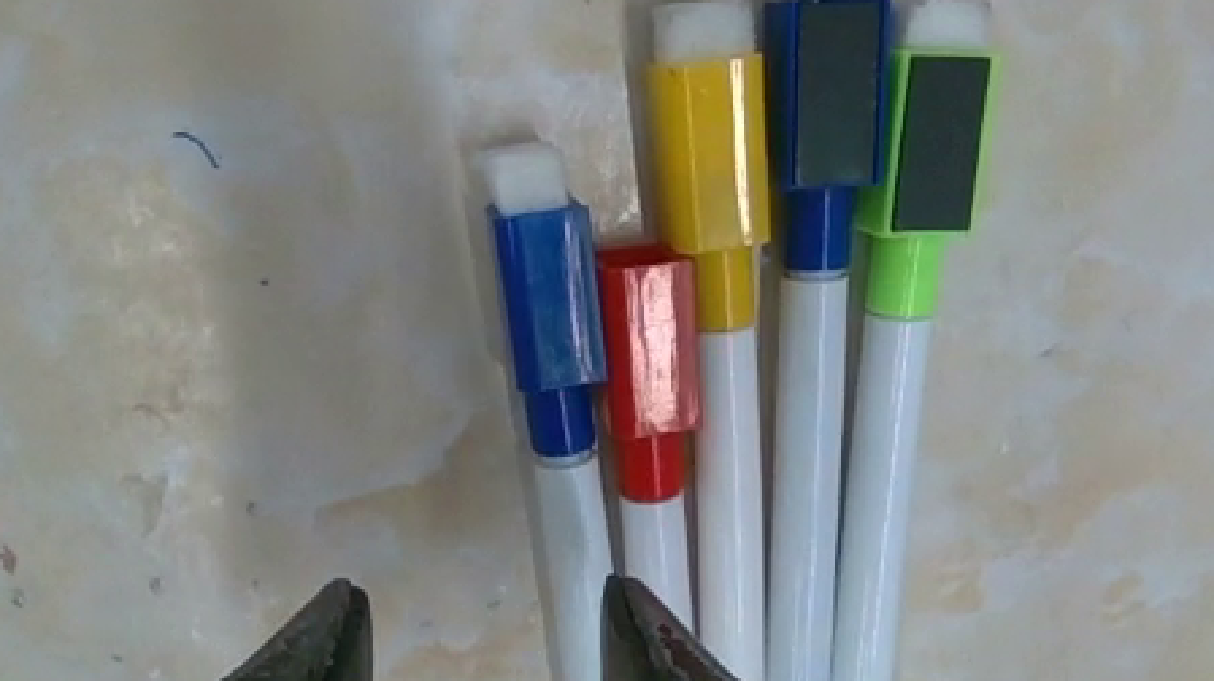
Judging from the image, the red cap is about 1.4 inches long.
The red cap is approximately 0.5 inches in width.
